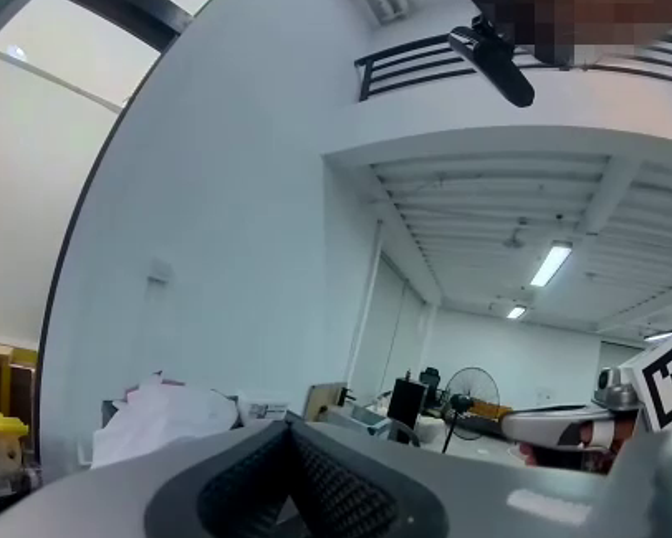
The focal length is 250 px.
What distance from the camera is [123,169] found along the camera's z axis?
704 mm

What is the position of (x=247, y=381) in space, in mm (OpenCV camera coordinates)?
(-478, 622, 1234)

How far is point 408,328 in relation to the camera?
443.8 centimetres

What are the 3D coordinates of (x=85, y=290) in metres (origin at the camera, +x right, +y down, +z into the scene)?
(-0.844, 0.044, 0.596)

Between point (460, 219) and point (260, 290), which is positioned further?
point (460, 219)

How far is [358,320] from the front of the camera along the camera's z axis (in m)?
2.376

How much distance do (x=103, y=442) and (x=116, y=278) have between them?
25.08 inches

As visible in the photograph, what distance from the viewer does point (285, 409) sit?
2.071 ft

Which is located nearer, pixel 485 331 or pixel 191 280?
pixel 191 280

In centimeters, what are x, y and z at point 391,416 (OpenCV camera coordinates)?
(76.6, 183.1, 287.8)

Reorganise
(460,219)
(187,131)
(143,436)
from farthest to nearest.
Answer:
1. (460,219)
2. (187,131)
3. (143,436)

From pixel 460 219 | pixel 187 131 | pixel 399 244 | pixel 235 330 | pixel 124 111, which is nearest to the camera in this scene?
pixel 124 111

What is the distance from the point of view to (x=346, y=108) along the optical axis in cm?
177.9

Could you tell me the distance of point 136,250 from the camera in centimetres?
76.1

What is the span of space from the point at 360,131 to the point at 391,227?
1.351 m

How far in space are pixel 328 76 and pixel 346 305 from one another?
1836 mm

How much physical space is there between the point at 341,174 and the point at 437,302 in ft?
15.352

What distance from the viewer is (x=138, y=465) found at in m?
0.049

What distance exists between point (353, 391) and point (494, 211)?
2391 millimetres

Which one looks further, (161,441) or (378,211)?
(378,211)

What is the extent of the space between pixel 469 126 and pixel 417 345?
15.720 ft

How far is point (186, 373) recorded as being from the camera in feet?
3.044

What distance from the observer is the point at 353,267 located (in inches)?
87.05
